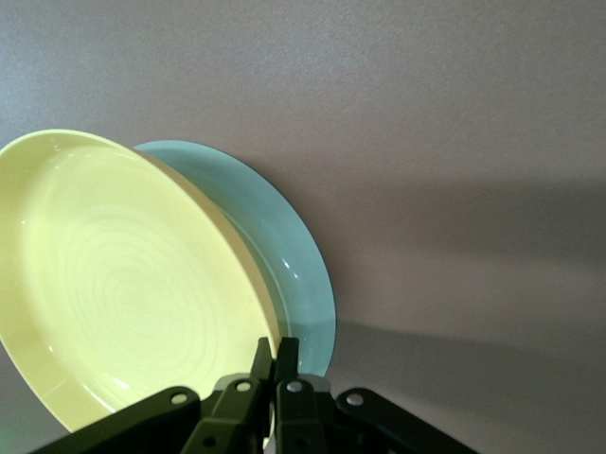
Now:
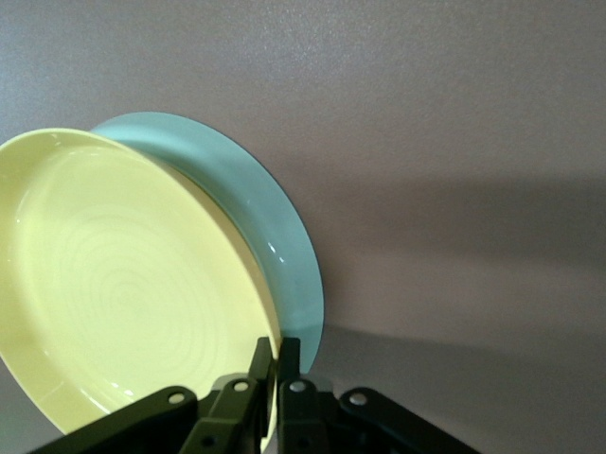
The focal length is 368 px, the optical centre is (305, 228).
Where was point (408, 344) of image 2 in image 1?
[418, 339]
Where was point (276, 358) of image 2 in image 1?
on the gripper
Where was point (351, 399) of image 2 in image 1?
on the gripper
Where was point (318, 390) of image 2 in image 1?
on the gripper
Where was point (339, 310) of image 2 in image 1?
[351, 307]
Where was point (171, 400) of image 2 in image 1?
on the gripper
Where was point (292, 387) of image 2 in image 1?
on the gripper
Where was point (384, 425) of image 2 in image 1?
on the gripper
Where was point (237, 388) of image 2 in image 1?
on the gripper
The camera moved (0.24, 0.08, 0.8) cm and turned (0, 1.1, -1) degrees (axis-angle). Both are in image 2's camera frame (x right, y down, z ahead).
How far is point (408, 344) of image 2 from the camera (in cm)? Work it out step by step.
Same point in image 1: (418, 339)
Lens distortion: small
Without the rotation = (418, 339) rotated by (0, -1.1, 1) degrees = (408, 340)
Shift in y = 340 - 344 = -4 px, too small to triangulate
Depth by eye ≈ 16.3 cm
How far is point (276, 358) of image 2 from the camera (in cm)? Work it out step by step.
Same point in image 1: it moves with the camera, so can't triangulate
Depth by eye ≈ 14.5 cm
